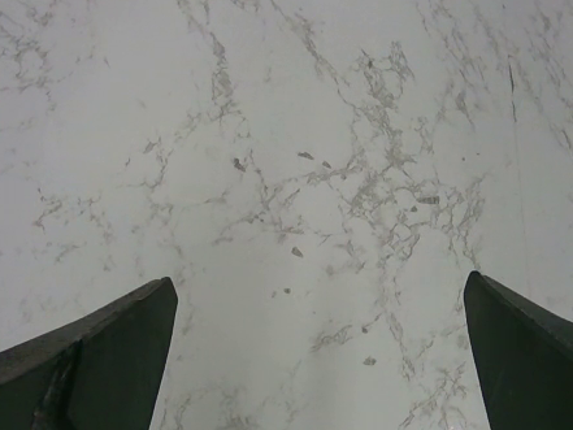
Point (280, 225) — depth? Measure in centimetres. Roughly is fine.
42
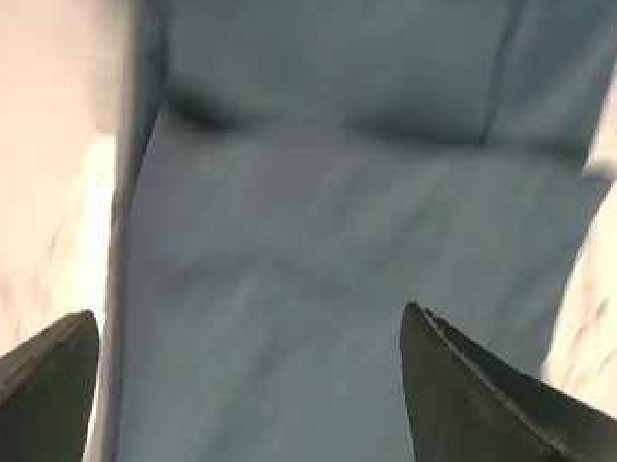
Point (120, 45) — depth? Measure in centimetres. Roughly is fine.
23
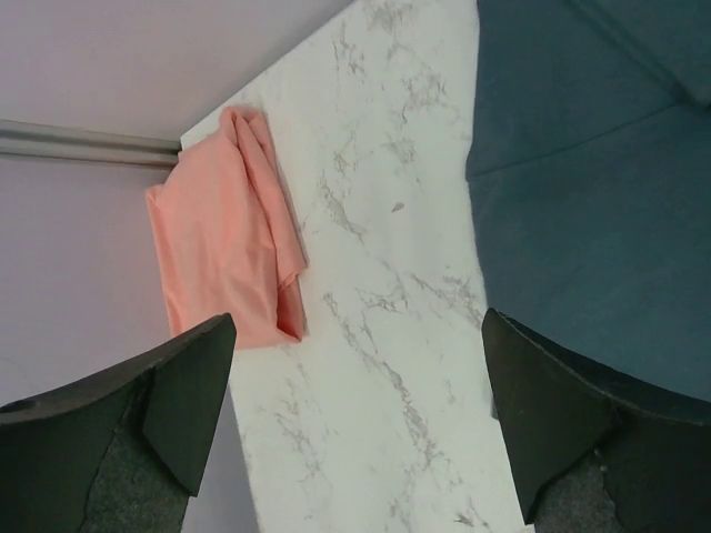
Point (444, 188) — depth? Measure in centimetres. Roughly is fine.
31
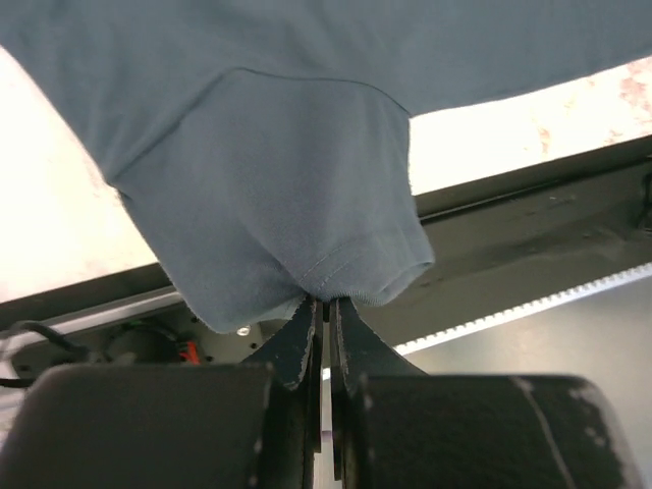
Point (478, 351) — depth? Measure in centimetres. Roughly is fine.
42
